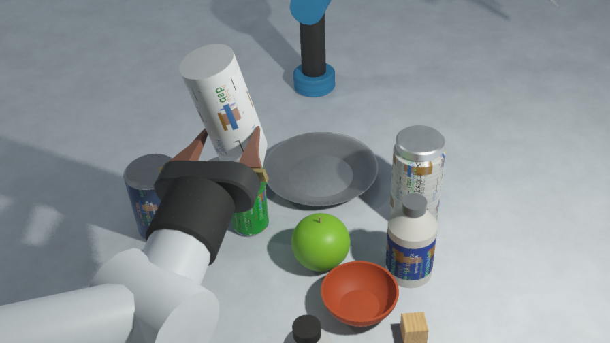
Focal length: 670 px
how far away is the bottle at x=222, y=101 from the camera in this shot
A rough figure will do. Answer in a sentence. From the viewpoint of this photo, the bottle at x=222, y=101 is 71 centimeters away.
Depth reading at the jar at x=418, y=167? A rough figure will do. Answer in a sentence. The range from the camera to the jar at x=418, y=167 is 86 centimeters.
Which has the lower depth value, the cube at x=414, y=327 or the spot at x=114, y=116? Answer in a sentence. Between the cube at x=414, y=327 and the spot at x=114, y=116, the one closer to the camera is the cube at x=414, y=327.
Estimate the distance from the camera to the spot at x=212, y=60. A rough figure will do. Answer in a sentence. Looking through the camera, the spot at x=212, y=60 is about 71 centimeters away.
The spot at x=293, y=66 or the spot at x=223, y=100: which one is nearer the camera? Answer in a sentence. Of the spot at x=223, y=100 and the spot at x=293, y=66, the one nearer the lens is the spot at x=223, y=100.
